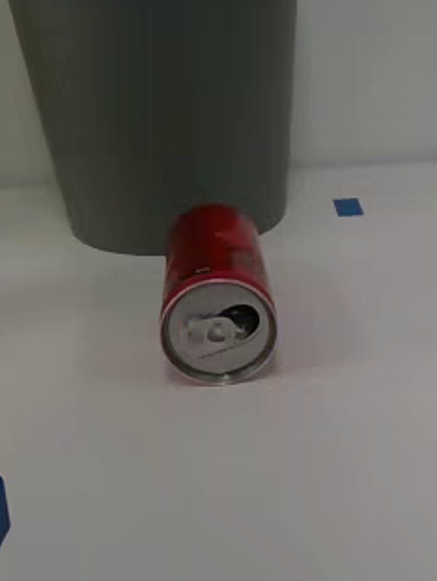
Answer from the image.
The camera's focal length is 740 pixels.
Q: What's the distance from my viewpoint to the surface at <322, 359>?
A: The camera is 13.8 inches from the surface at <322, 359>.
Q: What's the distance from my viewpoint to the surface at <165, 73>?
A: The camera is 16.7 inches from the surface at <165, 73>.
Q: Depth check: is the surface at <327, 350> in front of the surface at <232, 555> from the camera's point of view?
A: no
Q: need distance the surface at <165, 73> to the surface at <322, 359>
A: Close to 7.6 inches.
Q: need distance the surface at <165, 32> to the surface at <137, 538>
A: Around 11.0 inches.
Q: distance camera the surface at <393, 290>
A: 16.2 inches, roughly.
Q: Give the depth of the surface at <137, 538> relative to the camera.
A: Somewhere near 10.1 inches.
